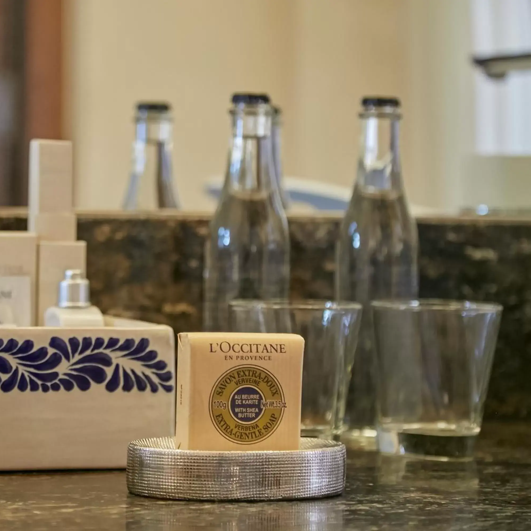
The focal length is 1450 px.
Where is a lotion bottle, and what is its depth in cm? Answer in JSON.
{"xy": [74, 304], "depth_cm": 88.8}
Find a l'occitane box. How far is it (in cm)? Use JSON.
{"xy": [238, 392], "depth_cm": 77.0}
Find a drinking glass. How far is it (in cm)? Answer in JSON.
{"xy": [432, 374], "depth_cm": 89.1}
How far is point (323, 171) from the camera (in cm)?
113.7
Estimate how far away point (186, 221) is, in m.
1.05
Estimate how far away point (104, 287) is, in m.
1.03
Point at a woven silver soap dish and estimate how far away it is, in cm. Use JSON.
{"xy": [235, 472], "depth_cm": 76.6}
